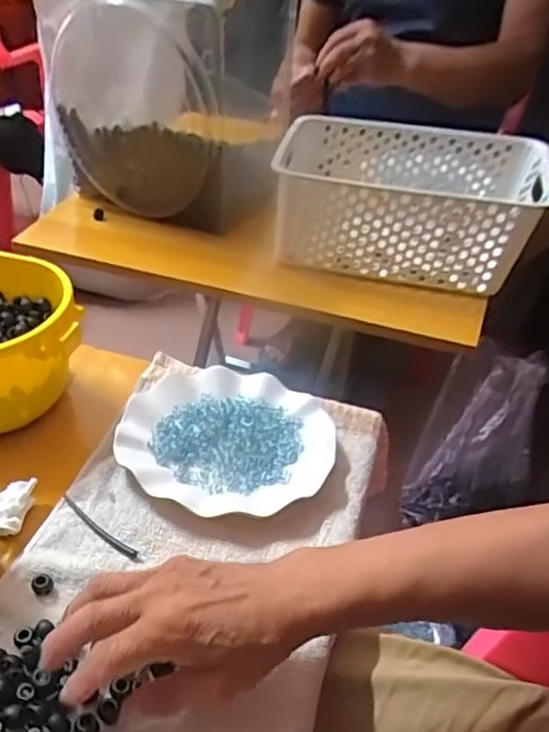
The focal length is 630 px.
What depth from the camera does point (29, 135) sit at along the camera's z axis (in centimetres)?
177.3

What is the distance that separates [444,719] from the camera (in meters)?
0.432

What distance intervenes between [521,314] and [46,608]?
1.669 metres

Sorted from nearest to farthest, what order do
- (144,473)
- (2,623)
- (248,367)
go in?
(2,623), (144,473), (248,367)

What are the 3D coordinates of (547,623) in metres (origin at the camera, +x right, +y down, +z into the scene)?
(0.163, 0.158, 0.388)

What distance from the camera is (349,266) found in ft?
2.804

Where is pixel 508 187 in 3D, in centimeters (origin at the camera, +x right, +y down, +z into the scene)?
(28.8, -20.8, 97.6)

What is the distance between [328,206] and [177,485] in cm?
42.6

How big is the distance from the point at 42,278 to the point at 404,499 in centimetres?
84.7

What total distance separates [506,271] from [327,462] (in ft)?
1.303

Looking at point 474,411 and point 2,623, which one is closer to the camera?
point 2,623

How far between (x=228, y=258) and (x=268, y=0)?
27.3cm

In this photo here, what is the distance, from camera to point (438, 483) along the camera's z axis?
1.153m

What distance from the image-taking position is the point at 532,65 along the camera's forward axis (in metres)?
1.309

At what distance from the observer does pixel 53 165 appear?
5.026ft

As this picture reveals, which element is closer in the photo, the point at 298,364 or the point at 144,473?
the point at 144,473

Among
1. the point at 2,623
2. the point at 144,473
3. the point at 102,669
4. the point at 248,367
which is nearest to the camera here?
the point at 102,669

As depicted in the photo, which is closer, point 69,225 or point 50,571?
point 50,571

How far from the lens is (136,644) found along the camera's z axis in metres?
0.306

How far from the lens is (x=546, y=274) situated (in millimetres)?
1751

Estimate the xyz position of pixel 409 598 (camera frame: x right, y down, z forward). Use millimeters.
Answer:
(79, 139, 367)

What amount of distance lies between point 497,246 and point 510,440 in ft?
1.419

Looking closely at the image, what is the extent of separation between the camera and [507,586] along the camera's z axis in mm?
377
